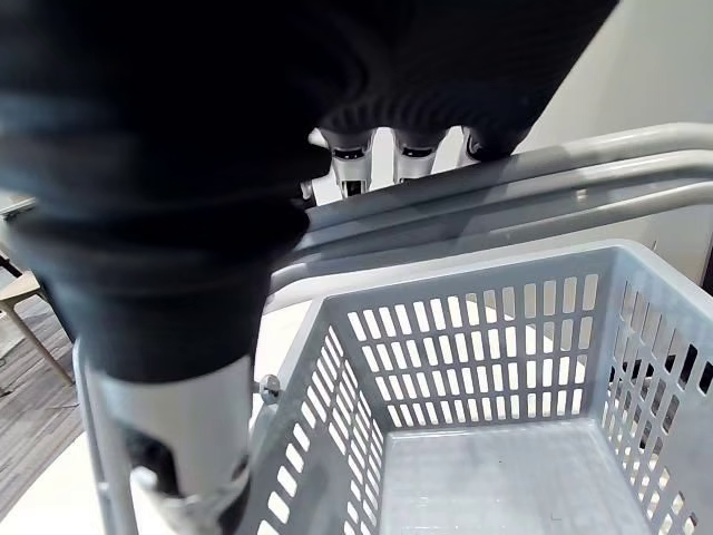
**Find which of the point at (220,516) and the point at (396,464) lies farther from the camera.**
The point at (396,464).

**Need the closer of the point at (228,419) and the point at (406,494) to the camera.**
The point at (228,419).

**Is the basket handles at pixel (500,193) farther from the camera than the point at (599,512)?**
No.

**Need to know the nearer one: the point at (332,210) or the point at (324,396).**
The point at (332,210).

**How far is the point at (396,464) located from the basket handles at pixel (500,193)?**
Approximately 32.1 cm.

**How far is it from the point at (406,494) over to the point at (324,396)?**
Approximately 14.0 cm.

